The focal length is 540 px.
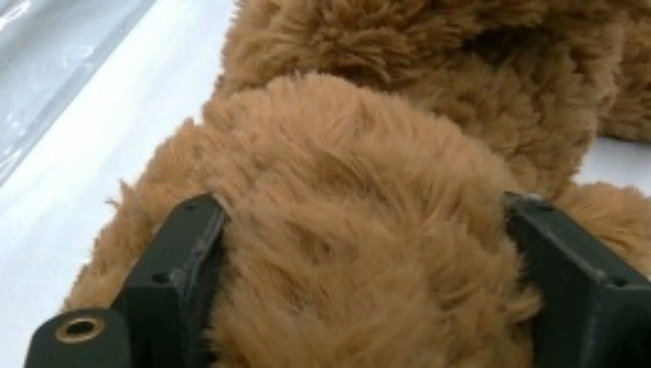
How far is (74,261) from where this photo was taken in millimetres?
226

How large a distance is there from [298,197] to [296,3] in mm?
68

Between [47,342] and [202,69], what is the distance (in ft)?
0.832

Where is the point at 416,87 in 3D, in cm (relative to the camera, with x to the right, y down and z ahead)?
(2.3, -2.5, 14.0)

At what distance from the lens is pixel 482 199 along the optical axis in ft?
0.310

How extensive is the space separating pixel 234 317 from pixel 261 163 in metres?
0.030

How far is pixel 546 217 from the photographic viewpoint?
0.301 feet

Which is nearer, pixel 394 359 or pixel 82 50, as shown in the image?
pixel 394 359

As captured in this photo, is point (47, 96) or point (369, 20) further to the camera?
point (47, 96)

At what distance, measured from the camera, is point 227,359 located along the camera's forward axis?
0.245 ft

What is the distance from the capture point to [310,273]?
0.265 feet

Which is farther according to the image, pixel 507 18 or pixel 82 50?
pixel 82 50

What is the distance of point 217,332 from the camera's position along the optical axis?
0.076 metres

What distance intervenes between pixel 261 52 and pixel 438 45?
4.7cm

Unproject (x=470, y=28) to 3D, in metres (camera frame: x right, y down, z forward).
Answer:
(0.035, -0.038, 0.131)

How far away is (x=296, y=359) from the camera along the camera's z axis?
7.3 centimetres

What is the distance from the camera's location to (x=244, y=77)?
148 millimetres

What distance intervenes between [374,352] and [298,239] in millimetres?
21

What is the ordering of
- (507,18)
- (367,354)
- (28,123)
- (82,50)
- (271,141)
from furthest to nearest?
(82,50) → (28,123) → (507,18) → (271,141) → (367,354)

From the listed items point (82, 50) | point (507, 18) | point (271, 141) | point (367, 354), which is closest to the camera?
point (367, 354)

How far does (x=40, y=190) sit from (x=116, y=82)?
7.8 cm

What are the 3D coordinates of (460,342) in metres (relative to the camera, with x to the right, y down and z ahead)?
(0.020, 0.024, 0.079)

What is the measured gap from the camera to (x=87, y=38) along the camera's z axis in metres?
0.328
